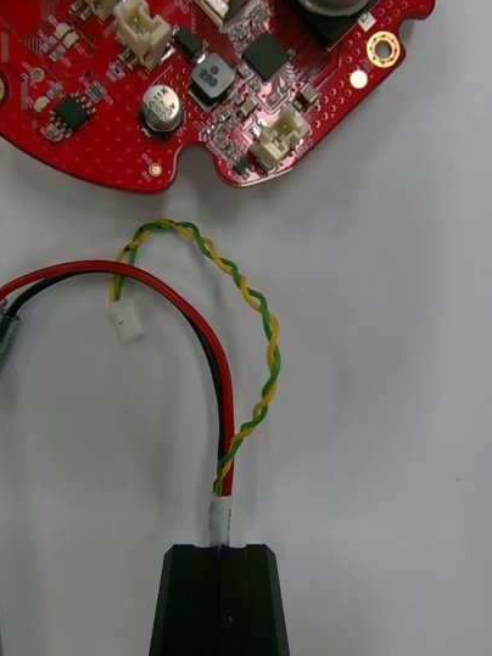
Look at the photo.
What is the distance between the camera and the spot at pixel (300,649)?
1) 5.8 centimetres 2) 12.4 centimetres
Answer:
2
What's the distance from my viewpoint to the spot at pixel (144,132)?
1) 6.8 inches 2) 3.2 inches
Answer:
2
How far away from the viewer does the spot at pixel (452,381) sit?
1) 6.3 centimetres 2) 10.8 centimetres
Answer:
2
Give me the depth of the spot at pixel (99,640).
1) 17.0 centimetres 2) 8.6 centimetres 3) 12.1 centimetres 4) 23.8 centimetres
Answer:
3
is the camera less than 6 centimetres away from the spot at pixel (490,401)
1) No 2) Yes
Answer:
1
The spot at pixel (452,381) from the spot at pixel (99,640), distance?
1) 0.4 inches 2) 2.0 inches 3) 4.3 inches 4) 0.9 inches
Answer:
3
